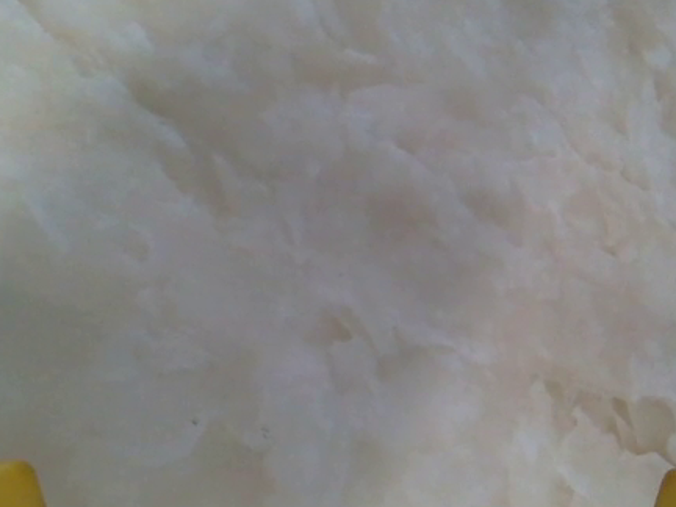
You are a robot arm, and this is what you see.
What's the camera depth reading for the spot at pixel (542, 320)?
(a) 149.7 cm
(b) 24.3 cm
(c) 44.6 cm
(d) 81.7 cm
b
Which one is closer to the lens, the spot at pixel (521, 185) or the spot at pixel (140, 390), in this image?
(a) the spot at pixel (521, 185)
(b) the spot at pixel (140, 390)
b
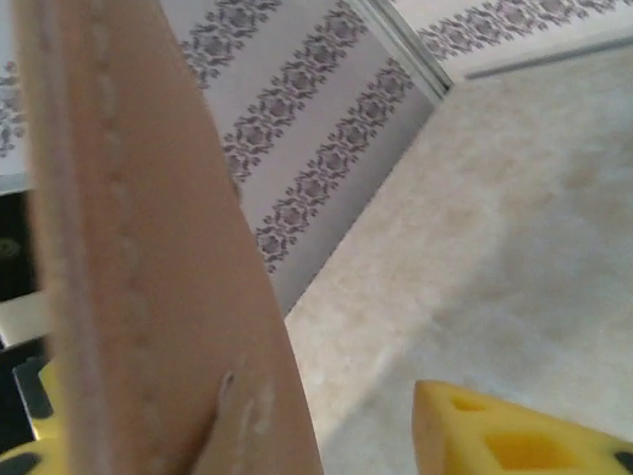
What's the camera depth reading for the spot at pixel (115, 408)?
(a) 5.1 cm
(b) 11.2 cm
a
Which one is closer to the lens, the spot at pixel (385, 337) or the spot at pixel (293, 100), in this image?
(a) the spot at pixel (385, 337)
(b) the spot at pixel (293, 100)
a
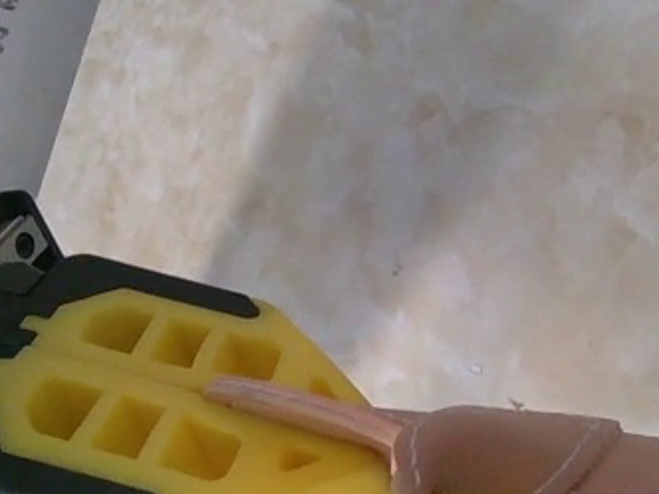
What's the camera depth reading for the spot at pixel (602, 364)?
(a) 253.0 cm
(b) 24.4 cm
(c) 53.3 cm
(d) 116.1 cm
b
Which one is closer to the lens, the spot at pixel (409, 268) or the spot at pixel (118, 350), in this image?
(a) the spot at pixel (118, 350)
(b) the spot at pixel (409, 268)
a
